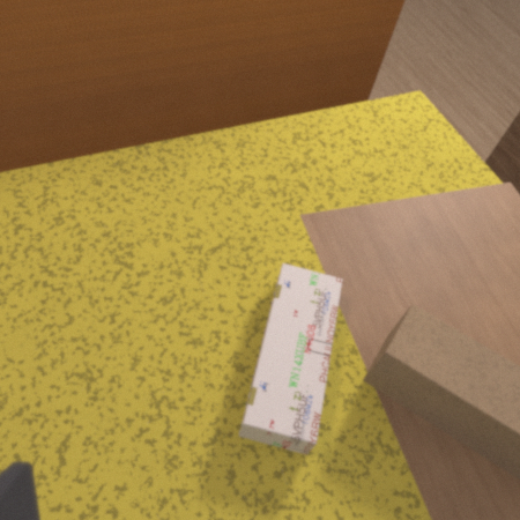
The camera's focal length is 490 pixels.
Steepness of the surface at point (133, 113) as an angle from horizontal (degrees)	90
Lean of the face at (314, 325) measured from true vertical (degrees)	90
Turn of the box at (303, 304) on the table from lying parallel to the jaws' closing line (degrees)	75
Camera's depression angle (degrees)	54
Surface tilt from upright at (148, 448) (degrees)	90
